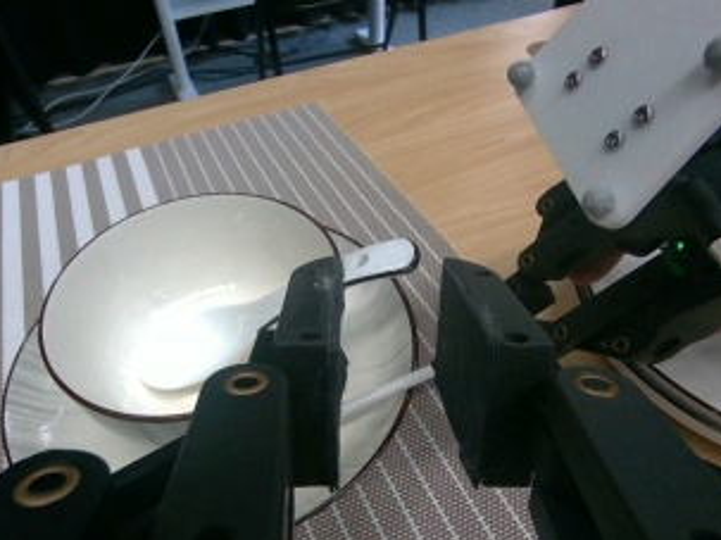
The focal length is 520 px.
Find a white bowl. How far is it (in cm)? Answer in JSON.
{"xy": [203, 253], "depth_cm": 24.2}
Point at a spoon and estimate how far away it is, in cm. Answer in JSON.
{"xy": [196, 338], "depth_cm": 23.8}
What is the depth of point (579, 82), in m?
0.137
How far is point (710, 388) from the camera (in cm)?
22.6
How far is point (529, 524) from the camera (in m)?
0.202
